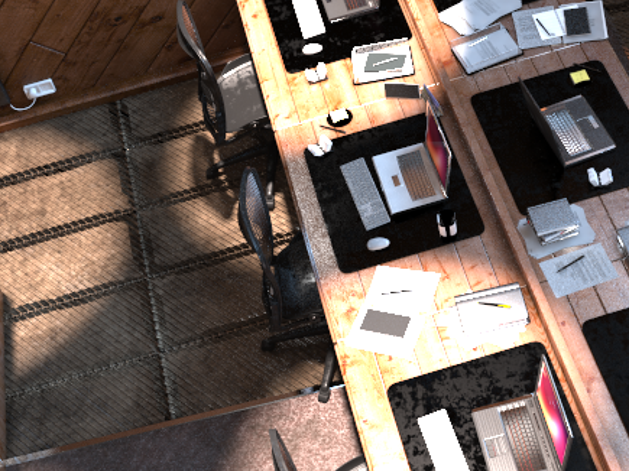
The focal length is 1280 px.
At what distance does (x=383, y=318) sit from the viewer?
18.1 feet

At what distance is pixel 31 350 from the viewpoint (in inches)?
267

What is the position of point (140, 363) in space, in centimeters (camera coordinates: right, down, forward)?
(-88, 65, 658)

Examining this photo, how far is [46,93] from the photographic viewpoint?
7824 mm

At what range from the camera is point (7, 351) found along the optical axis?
22.3 feet

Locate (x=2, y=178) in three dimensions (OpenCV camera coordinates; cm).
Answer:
(-183, -33, 767)

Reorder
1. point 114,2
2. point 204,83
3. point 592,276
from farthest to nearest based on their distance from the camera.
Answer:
point 114,2, point 204,83, point 592,276

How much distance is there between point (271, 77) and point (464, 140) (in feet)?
3.82

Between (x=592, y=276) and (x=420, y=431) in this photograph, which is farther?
(x=592, y=276)

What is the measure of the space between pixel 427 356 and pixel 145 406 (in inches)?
66.8

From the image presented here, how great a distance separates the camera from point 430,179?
5950mm

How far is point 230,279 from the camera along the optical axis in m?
6.83

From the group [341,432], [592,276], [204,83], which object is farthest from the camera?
[204,83]

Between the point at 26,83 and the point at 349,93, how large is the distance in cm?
228

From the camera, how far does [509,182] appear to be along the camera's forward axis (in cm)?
590

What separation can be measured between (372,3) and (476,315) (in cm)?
220

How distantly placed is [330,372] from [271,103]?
1.41 m

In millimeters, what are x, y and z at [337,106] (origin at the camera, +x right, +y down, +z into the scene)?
(118, -648, 6450)

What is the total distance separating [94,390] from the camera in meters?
6.53

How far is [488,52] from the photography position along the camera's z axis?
6.48 m

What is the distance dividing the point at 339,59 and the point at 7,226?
2.18m

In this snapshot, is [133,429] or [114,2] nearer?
[133,429]
